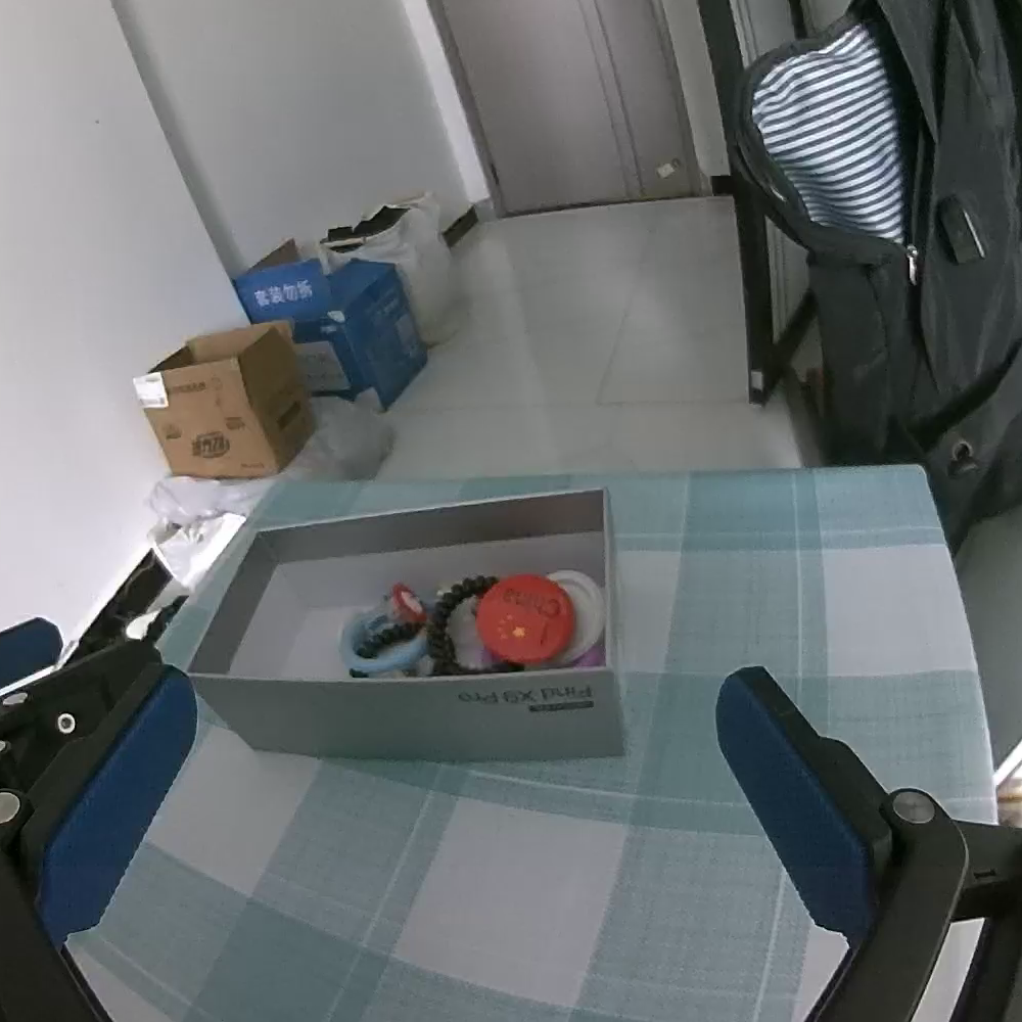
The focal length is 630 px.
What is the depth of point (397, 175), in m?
1.910
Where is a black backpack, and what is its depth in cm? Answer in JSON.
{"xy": [899, 154], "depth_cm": 27.6}
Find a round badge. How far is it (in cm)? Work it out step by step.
Position in the image: (524, 616)
Endpoints: (479, 605), (572, 632)
Span in pixels = √((572 - 479)² + (632 - 605)²) = 97 px
Physical span ≈ 4.2 cm
Distance from the camera = focal length · physical span / span in pixels = 630 · 4.2 / 97 = 27.3 cm
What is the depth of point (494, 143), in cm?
224.4
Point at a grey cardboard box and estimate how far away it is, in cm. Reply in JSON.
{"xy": [570, 708], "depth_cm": 21.1}
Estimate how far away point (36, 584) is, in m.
0.906
